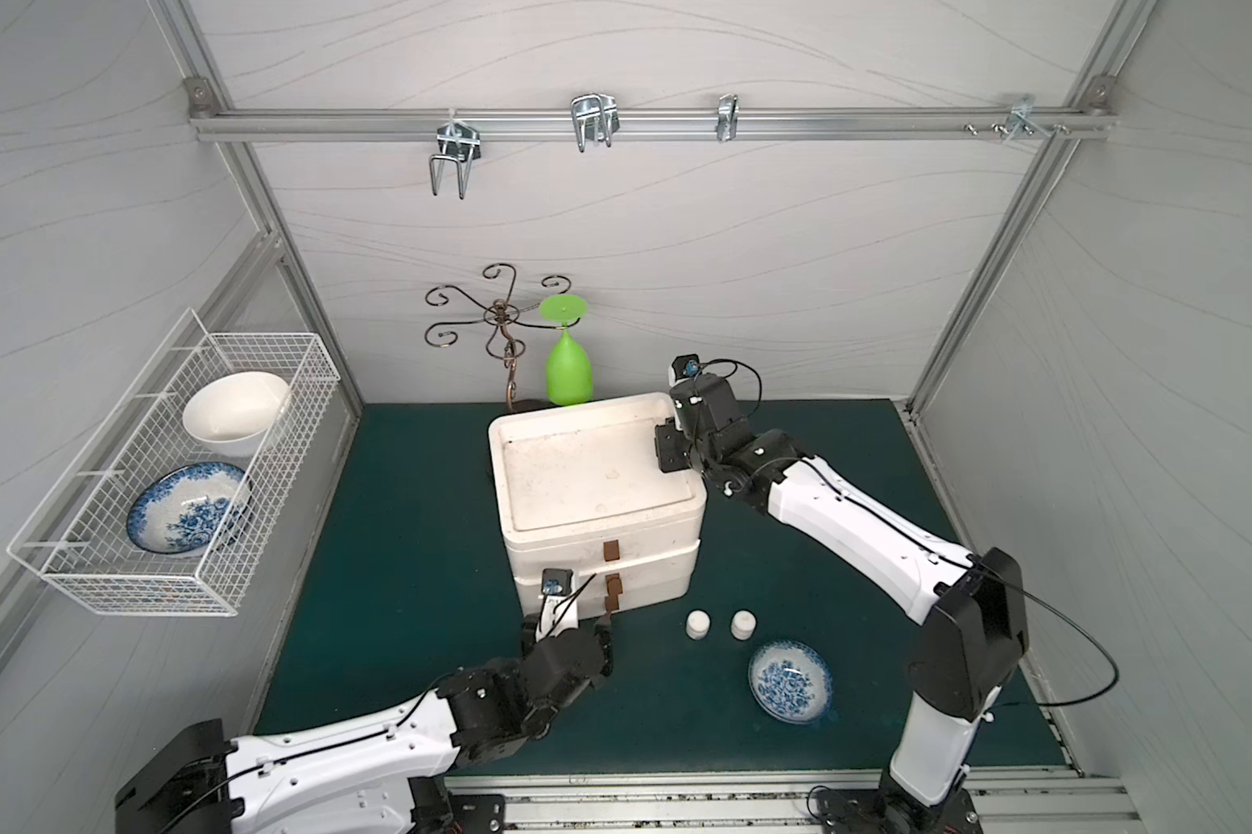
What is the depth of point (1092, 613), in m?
0.61
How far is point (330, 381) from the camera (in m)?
0.80
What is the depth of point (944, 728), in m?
0.55
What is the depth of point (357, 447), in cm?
118.5
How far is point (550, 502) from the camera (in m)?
0.79
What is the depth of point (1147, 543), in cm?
74.5
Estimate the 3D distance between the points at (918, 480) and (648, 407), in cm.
60.4
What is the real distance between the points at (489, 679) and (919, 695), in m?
0.41
